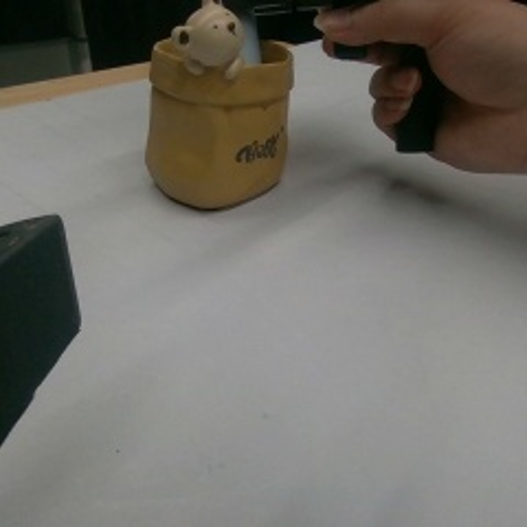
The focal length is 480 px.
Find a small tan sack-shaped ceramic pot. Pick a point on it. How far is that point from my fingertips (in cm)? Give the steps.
Where the fingertips would meet: pixel (311, 243), depth ≈ 10.8 cm
Small tan sack-shaped ceramic pot: pixel (216, 132), depth ≈ 24.3 cm
Forward = object depth - fingertip depth = 24.3 - 10.8 = 13.5 cm
Right of the fingertips ≈ -4.3 cm
Down from the fingertips ≈ -6.2 cm
Distance = √(forward² + right² + down²) = √(13.5² + (-4.3)² + (-6.2)²) = 15.5 cm
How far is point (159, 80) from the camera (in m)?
0.24
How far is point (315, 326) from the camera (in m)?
0.21
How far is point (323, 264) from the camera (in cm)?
24.1
